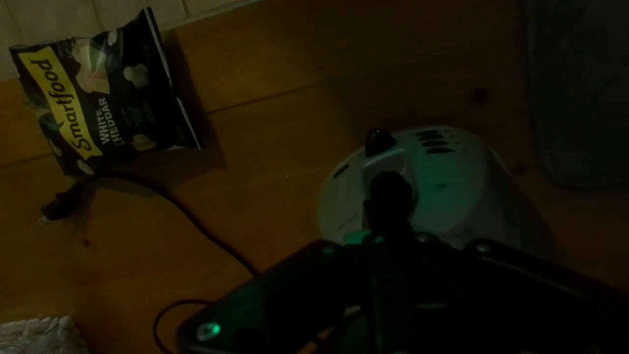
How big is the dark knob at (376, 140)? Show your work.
Real span ~ 2.0 cm
Opposite edges: (365, 145), (391, 135)
Span in the image = sqrt((391 - 365)**2 + (145 - 135)**2) = 28 px
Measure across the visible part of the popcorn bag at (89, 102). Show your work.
Real span ~ 12.6 cm
Opposite edges: (37, 117), (170, 79)
Span in the image = sqrt((170 - 37)**2 + (117 - 79)**2) = 138 px
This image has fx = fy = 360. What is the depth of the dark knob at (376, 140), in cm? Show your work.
Depth = focal length * real span / span in the image = 360 * 2.0 / 28 = 25.7 cm
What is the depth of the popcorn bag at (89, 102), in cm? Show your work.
Depth = focal length * real span / span in the image = 360 * 12.6 / 138 = 32.9 cm
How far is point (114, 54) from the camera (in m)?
0.300
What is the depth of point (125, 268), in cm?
40.9
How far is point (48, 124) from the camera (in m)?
0.322
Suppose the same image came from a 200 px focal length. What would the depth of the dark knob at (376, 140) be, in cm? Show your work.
Depth = focal length * real span / span in the image = 200 * 2.0 / 28 = 14.3 cm
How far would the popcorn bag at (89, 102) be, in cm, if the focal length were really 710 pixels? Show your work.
Depth = focal length * real span / span in the image = 710 * 12.6 / 138 = 64.8 cm
